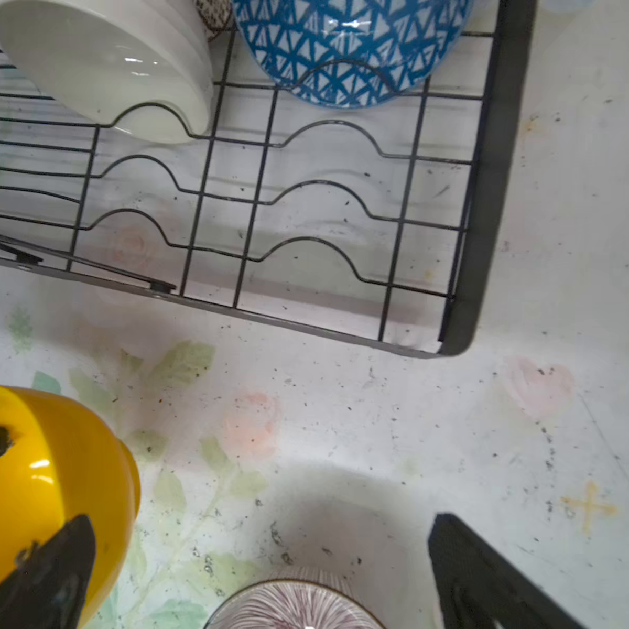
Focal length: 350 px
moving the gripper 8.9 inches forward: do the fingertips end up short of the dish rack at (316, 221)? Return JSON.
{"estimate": false}
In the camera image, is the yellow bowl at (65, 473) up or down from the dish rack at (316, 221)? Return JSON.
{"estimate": "down"}
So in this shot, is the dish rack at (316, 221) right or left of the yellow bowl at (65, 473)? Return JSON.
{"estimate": "right"}
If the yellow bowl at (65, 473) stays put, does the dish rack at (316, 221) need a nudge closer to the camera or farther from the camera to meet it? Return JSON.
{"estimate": "closer"}
